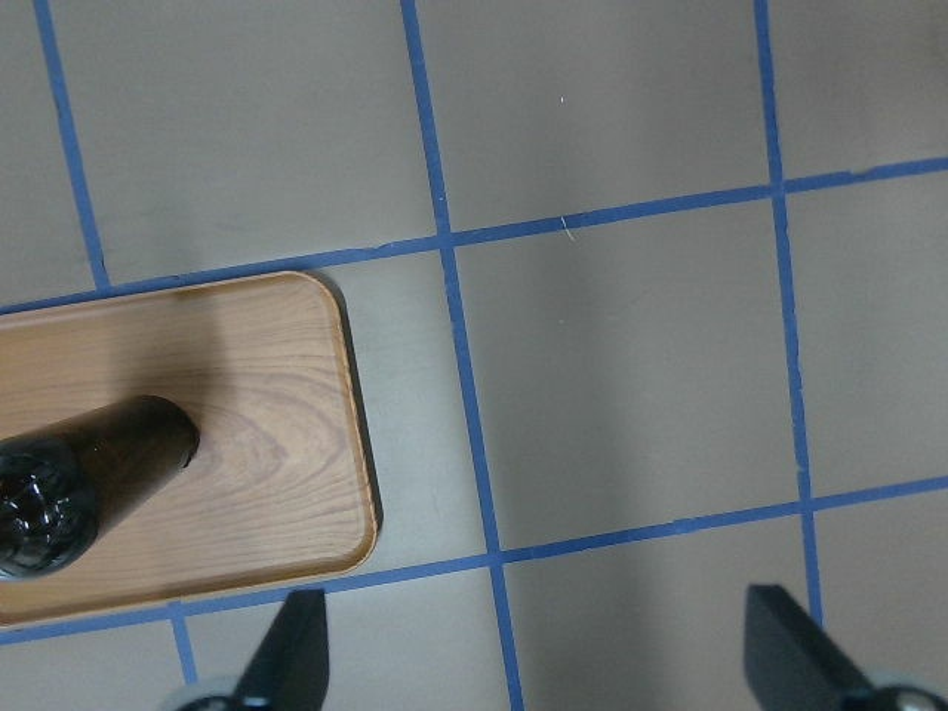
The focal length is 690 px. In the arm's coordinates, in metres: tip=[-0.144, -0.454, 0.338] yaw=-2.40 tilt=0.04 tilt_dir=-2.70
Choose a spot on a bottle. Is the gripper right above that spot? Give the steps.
Bottle: at (74, 474)
Going straight down, the gripper lands at: (478, 381)
Offset right in the picture ≈ -0.207 m
Offset up in the picture ≈ -0.020 m
Picture right, in the arm's axes = (cos(yaw), sin(yaw)) = (cos(-2.40), sin(-2.40)) = (-0.737, -0.675)
Picture up, in the arm's axes = (-sin(yaw), cos(yaw)) = (0.675, -0.737)
Move = offset right · picture right + offset up · picture up = -0.207 · (-0.737, -0.675) + (-0.020) · (0.675, -0.737) = (0.139, 0.154) m
New position = tip + move = (-0.144, -0.454) + (0.139, 0.154) = (-0.005, -0.300) m
Distance to move = √(0.139² + 0.154²) = 0.207 m
Lined up (within 0.02 m)? 0.207 ≥ 0.02, so no
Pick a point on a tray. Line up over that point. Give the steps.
Tray: at (271, 507)
Going straight down, the gripper lands at: (478, 381)
Offset right in the picture ≈ -0.152 m
Offset up in the picture ≈ -0.091 m
Picture right, in the arm's axes = (cos(yaw), sin(yaw)) = (cos(-2.40), sin(-2.40)) = (-0.737, -0.675)
Picture up, in the arm's axes = (-sin(yaw), cos(yaw)) = (0.675, -0.737)
Move = offset right · picture right + offset up · picture up = -0.152 · (-0.737, -0.675) + (-0.091) · (0.675, -0.737) = (0.051, 0.170) m
New position = tip + move = (-0.144, -0.454) + (0.051, 0.170) = (-0.093, -0.284) m
Distance to move = √(0.051² + 0.170²) = 0.177 m
Already lined up (within 0.02 m)? 0.177 ≥ 0.02, so no
